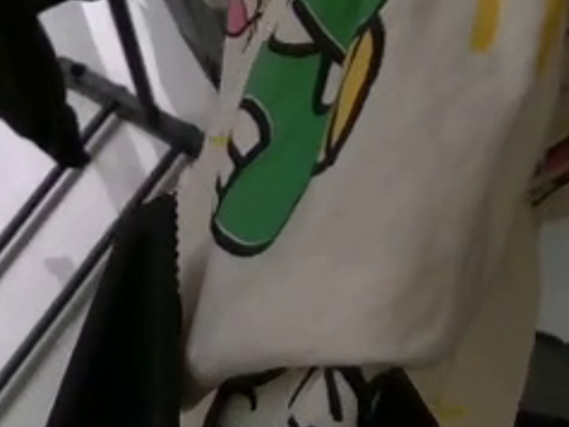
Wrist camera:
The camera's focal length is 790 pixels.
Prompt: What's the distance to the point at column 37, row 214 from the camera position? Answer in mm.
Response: 1213 mm

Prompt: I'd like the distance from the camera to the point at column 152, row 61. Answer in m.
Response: 1.339 m

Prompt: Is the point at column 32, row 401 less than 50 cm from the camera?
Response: no

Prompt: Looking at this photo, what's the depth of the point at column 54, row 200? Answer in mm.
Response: 1224 mm

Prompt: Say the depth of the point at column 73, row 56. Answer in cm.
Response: 133.5 cm

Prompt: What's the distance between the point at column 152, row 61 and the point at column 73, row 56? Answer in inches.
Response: 5.6 in

